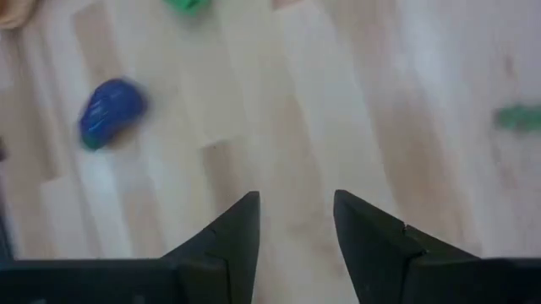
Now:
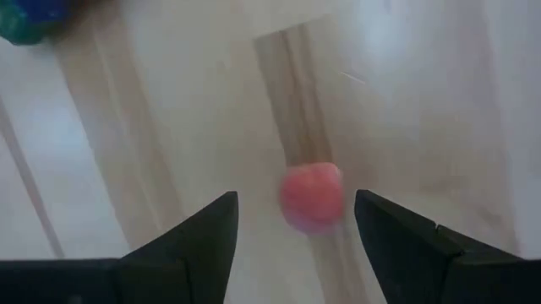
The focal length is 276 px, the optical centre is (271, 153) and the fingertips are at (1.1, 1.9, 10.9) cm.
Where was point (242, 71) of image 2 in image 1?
[194, 164]
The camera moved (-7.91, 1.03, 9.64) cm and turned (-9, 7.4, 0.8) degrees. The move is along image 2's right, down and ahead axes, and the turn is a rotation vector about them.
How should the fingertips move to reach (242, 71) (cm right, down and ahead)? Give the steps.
In image 1: (194, 164)
Lens distortion: small
Without the rotation = (194, 164) rotated by (9, -7.4, -0.8) degrees = (153, 121)
Disparity in x = 153 - 242 = -89 px
Pixels from centre = 153 - 271 = -118 px
Depth = (focal length * move right - pixels from centre * move ahead) / disparity = (276 * (-7.91) - (-118) * 9.64) / (-89) = (-2183.16 - (-1137.52)) / (-89) = -1045.64 / (-89) = 11.7 cm
Right of the camera = (x - centre x) * depth / focal length = (242 - 271) * 11.7 / 276 = -1.2 cm
Down from the camera = (y - centre y) * depth / focal length = (71 - 153) * 11.7 / 276 = -3.5 cm
From the fingertips = (right, down, depth) - fingertips = (-1.2, -3.5, 11.7) - (1.1, 1.9, 10.9) = (-2.3, -5.4, 0.8) cm
Between the fingers? no
